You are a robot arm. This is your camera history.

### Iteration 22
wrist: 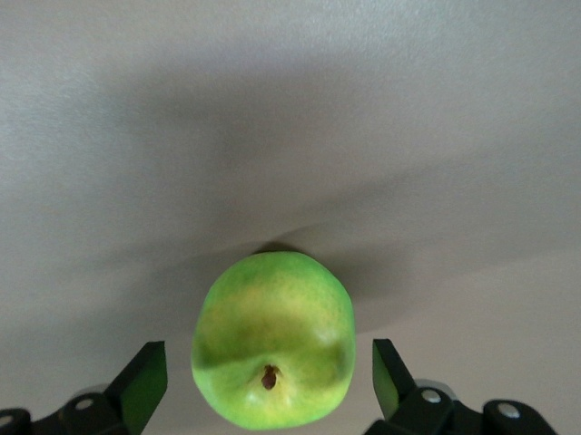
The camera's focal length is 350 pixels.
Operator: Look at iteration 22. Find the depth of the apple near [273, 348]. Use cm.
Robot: Maybe 14.3cm.
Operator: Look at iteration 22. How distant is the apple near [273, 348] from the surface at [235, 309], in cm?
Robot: Best guess: 2.3cm.

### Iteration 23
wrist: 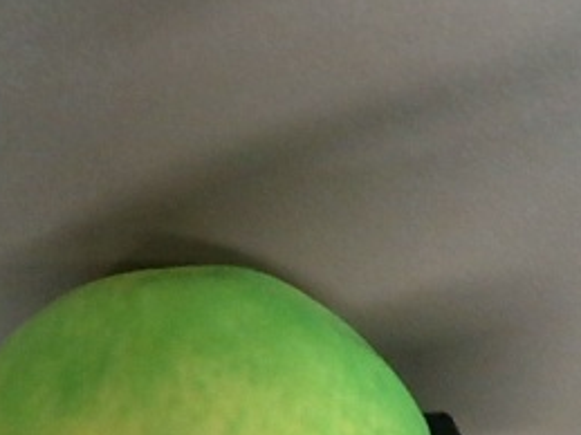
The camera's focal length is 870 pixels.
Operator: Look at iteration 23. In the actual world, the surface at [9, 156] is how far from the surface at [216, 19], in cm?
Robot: It comes to 4.0cm.
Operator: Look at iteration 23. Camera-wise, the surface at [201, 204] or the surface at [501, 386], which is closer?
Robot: Closer: the surface at [201, 204]
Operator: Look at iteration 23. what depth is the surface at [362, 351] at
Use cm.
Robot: Somewhere near 13.3cm.
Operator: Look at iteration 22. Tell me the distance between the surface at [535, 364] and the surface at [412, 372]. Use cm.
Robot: It's about 8.0cm.
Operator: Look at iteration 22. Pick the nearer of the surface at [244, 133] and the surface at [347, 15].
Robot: The nearer one is the surface at [347, 15].
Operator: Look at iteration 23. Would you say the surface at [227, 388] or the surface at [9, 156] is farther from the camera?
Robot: The surface at [9, 156] is the more distant one.
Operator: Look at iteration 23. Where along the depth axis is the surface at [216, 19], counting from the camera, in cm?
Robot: 12.6cm or so.
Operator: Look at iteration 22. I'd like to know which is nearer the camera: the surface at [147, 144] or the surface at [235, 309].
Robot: Closer: the surface at [235, 309]
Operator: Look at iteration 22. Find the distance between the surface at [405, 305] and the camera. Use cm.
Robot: It's 21.3cm away.
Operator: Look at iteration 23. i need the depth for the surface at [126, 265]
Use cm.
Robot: It's roughly 14.9cm from the lens.
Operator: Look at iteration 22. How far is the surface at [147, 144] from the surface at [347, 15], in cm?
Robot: ~11.1cm
